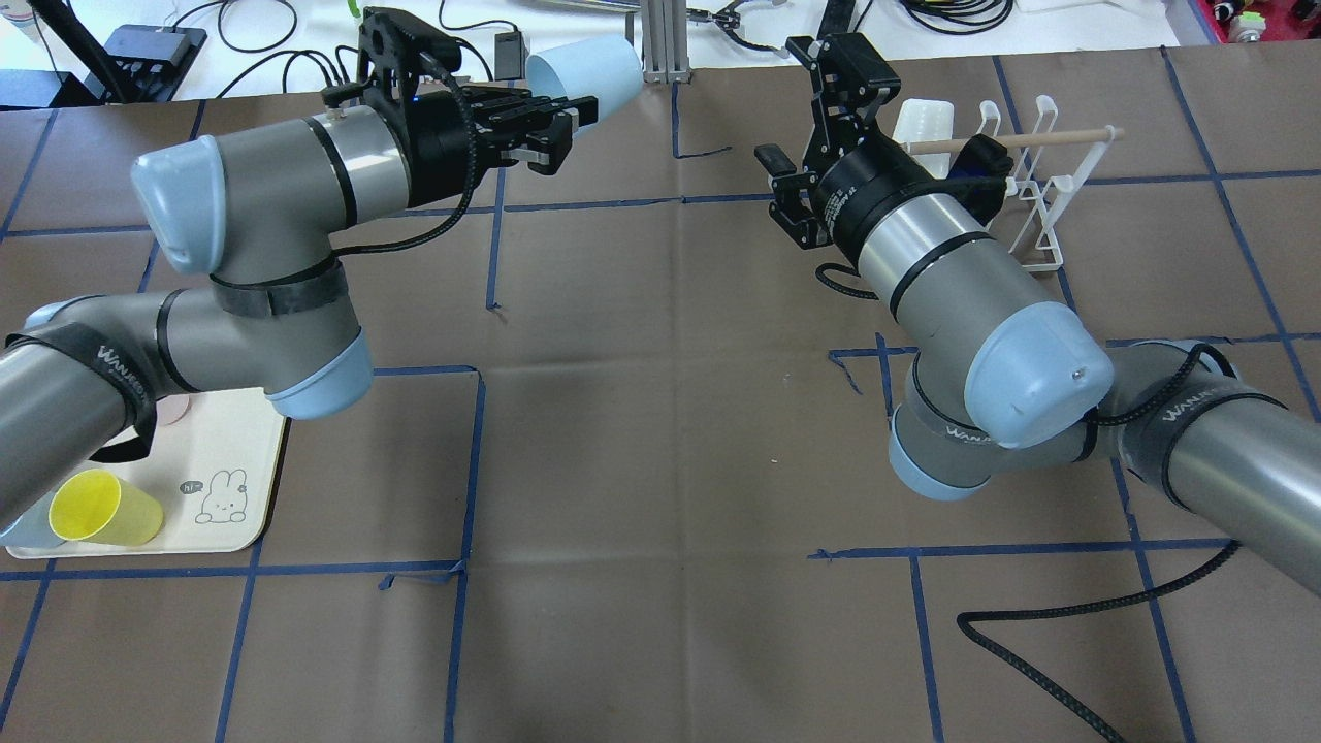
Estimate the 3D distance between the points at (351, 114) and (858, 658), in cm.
67.0
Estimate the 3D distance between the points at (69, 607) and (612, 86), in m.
0.820
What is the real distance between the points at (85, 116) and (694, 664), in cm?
122.2
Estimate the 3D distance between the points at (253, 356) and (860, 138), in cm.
43.4
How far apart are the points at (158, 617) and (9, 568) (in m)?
0.203
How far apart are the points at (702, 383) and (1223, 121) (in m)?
0.815
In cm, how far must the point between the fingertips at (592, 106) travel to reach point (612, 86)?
2.5
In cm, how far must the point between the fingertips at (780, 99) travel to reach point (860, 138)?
11.5
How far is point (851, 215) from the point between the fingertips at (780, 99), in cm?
16.0
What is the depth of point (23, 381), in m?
0.409
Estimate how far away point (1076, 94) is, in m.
1.023
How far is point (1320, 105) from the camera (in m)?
0.992
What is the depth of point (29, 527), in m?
0.774
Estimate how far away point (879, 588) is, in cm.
76.3
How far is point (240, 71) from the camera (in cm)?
122.2
